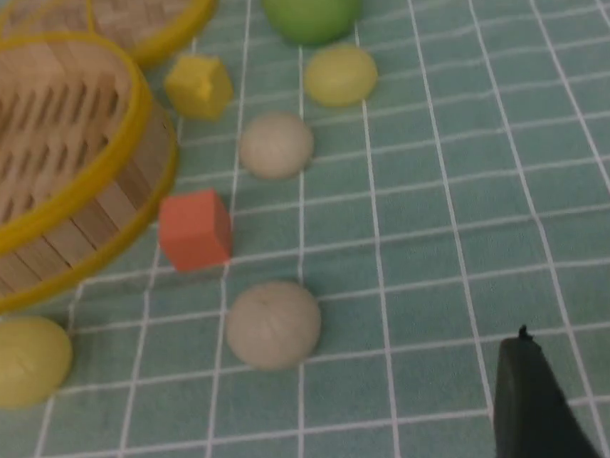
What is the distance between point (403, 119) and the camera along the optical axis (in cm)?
45.4

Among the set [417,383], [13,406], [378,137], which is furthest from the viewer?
[378,137]

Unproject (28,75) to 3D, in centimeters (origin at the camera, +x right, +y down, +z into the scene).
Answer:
(-22.3, -12.4, 53.7)

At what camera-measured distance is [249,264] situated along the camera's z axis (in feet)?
1.32

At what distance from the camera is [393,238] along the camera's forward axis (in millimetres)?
390

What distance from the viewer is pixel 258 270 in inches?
15.66

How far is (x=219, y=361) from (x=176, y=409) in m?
0.03

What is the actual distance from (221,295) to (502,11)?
31.7cm

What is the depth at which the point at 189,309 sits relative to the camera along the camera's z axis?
39.0 cm

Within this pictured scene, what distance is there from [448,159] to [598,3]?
0.19 m

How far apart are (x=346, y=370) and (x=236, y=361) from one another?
0.06m

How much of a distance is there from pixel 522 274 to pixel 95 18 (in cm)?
44.3

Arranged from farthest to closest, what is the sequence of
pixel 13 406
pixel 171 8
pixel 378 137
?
pixel 171 8 > pixel 378 137 > pixel 13 406

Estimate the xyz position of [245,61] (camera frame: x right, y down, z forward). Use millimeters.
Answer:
(-49, -138, 537)

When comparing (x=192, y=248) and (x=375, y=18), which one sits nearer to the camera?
(x=192, y=248)

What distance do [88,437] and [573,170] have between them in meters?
0.32

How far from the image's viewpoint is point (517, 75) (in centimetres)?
45.6

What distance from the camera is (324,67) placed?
0.46 meters

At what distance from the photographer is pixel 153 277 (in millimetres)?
412

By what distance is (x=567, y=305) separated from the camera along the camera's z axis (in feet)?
1.10

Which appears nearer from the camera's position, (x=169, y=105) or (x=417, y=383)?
(x=417, y=383)

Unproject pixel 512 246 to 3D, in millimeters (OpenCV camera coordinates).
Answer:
(119, 10, 367)

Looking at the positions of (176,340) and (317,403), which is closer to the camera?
(317,403)
